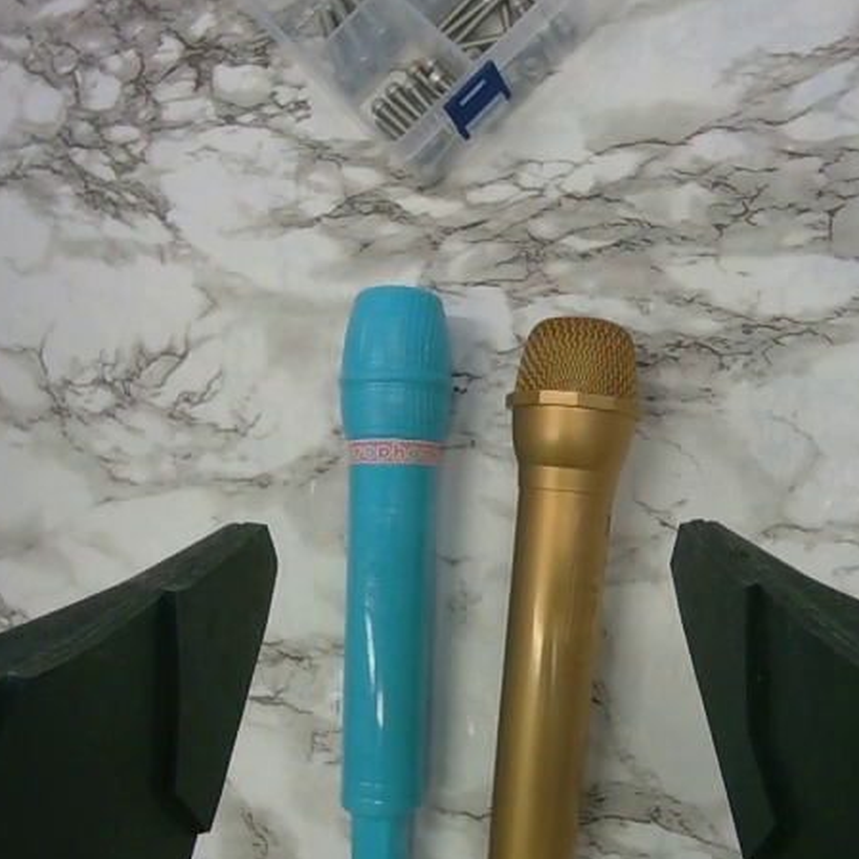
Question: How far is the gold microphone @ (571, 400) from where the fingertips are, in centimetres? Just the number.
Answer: 11.7

